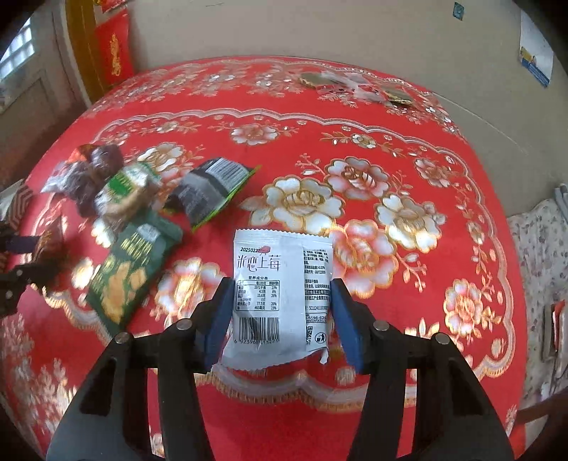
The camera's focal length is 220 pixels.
Q1. The surface at (348, 404) is how far from the camera in inches? A rough figure will do. Answer in a sentence.
A1. It's about 4 inches away.

Q2. Which is at a greater distance from the camera, the surface at (179, 338) or the surface at (459, 283)? Answer in a sentence.
A2. The surface at (459, 283) sits farther back.

Q3. Is the surface at (344, 74) further away from the camera than the surface at (182, 94)? Answer yes or no.
A3. Yes

